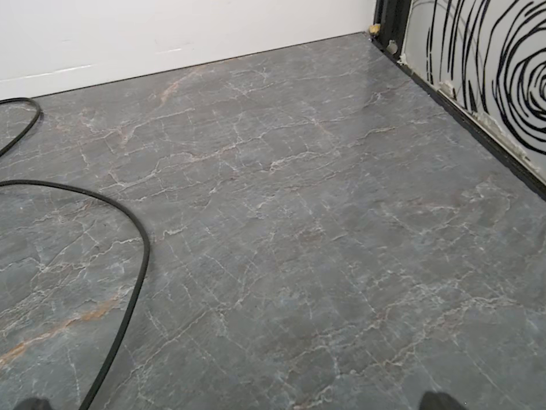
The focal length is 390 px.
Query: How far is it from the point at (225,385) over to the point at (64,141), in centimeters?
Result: About 25.7 centimeters.
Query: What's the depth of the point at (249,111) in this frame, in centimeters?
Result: Roughly 35.2 centimeters.
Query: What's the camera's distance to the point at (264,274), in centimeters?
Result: Approximately 23.3 centimeters.
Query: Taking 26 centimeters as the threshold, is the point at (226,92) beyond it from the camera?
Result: yes
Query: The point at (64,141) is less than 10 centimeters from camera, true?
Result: no
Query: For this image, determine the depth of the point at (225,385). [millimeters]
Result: 190 millimeters from the camera.
